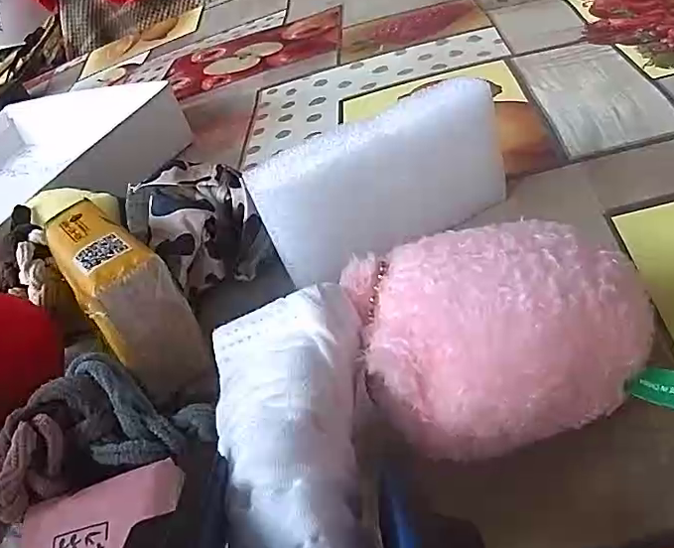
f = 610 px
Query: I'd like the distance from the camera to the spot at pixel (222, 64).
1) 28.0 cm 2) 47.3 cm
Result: 2
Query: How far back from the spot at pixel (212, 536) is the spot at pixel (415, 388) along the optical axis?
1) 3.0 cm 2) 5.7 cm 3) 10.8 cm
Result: 1
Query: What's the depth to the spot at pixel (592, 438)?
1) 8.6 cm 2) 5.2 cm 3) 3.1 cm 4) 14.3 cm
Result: 4
